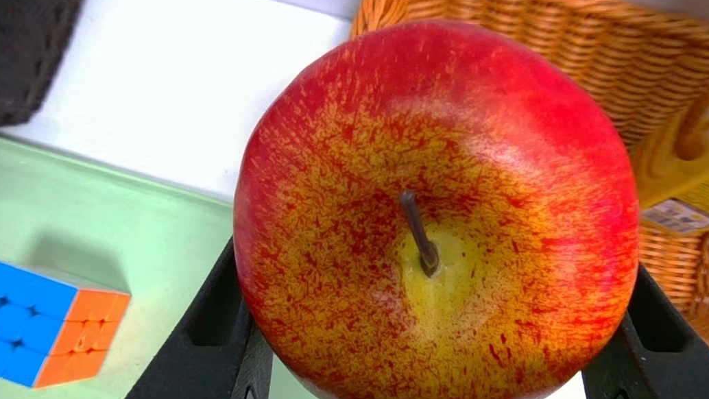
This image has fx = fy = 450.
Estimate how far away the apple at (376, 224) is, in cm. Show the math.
Real size ≈ 6.6 cm
Edges: (234, 224), (637, 224)
Size in pixels = 637 - 234 = 403 px
Depth = focal length × real size / size in pixels = 450 × 6.6 / 403 = 7.4 cm
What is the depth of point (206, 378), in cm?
7.1
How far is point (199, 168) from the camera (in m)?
0.315
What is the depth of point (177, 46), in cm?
33.5
